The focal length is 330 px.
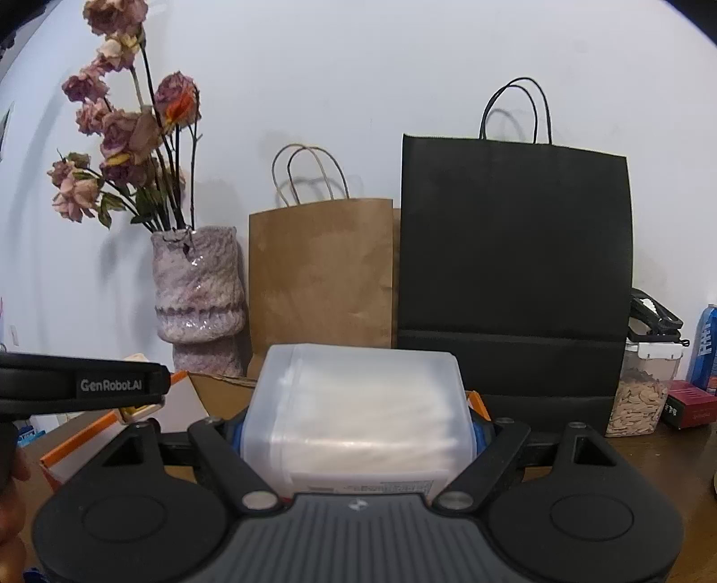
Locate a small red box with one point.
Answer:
[688,404]

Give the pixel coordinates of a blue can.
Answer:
(706, 350)

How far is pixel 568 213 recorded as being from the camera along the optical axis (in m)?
0.266

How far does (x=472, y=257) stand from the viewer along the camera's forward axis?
30.2cm

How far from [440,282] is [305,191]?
9.56 inches

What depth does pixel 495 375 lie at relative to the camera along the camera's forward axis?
1.027 feet

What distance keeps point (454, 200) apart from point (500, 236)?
5.6cm

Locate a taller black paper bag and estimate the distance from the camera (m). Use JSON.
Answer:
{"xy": [511, 278], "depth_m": 0.295}

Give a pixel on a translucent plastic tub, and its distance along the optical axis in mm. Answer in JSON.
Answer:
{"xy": [359, 408], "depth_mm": 106}

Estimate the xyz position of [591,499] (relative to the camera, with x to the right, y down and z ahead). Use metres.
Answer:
(0.046, 0.034, 0.047)

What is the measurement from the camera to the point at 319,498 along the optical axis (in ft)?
0.185

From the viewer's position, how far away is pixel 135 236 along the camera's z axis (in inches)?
20.84

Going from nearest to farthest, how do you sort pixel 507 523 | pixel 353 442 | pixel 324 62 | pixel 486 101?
pixel 507 523
pixel 353 442
pixel 486 101
pixel 324 62

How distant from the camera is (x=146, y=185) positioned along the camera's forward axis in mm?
313

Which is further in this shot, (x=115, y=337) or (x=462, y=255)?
(x=115, y=337)

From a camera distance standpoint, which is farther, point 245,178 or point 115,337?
point 115,337

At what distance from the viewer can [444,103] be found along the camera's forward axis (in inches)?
14.29

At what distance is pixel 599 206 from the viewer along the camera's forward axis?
0.829ft

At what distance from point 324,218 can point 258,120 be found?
0.224 metres

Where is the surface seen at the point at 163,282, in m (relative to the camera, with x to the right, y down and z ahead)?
(-0.250, -0.053, 0.370)

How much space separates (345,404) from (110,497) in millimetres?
76
